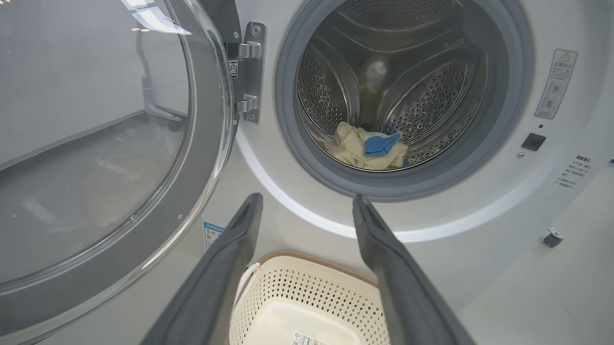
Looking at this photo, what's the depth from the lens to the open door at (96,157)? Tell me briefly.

Looks like 19.4 centimeters.

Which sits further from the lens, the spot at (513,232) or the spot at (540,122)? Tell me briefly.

Probably the spot at (513,232).

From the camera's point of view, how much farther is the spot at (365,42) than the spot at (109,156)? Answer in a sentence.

The spot at (365,42) is farther by 39.7 centimeters.

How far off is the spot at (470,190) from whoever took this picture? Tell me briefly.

Close to 36.4 centimeters.

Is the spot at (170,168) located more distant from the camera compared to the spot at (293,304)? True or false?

False

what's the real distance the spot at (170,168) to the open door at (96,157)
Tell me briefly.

Looks like 7.6 centimeters.

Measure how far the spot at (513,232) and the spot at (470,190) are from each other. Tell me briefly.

Around 9.9 centimeters, point to point.

